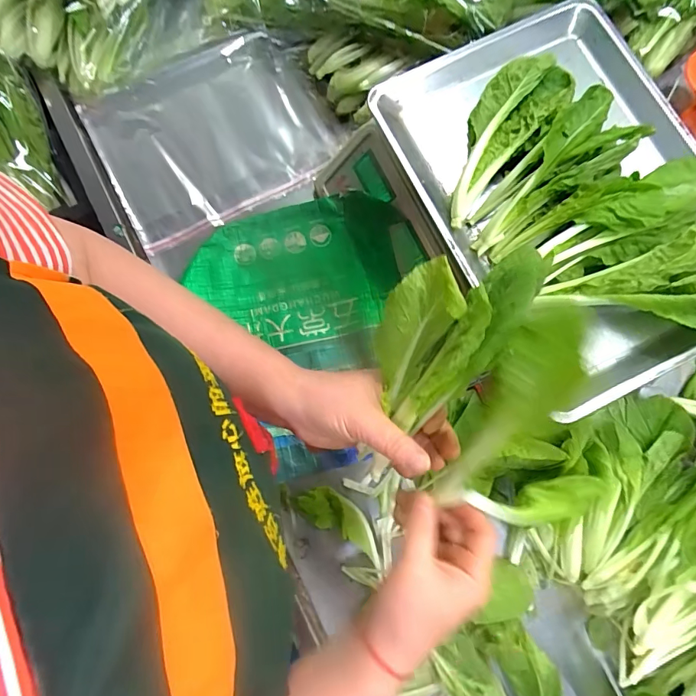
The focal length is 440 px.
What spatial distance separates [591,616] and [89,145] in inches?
28.65

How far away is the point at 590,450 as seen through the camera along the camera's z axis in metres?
0.395

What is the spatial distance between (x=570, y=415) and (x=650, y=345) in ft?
0.320

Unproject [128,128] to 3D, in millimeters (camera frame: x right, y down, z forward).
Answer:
(-255, -254, 513)

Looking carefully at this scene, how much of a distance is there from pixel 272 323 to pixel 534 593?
0.385 m

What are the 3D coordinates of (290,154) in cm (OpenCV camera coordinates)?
(-6.8, -22.6, 51.7)

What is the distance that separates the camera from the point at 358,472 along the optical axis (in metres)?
0.466

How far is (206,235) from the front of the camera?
1.609 feet

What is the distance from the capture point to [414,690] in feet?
1.380

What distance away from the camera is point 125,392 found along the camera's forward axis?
0.227m

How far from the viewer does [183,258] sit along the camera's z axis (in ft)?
1.608

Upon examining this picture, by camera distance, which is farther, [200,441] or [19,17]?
[19,17]

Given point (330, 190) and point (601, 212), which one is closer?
point (601, 212)

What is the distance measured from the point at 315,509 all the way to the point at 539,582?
0.768 feet

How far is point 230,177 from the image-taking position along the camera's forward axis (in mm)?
512

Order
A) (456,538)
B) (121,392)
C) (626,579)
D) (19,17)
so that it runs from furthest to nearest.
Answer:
(19,17) → (626,579) → (456,538) → (121,392)

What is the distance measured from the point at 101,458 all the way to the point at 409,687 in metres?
0.390

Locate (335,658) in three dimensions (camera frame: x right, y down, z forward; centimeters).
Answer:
(-0.9, 21.3, 30.3)

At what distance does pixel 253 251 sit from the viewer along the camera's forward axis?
0.495 metres

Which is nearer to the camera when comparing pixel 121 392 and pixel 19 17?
pixel 121 392

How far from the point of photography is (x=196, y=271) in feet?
1.570

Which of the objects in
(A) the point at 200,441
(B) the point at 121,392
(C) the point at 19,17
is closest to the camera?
(B) the point at 121,392

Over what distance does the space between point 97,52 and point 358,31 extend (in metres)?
0.290
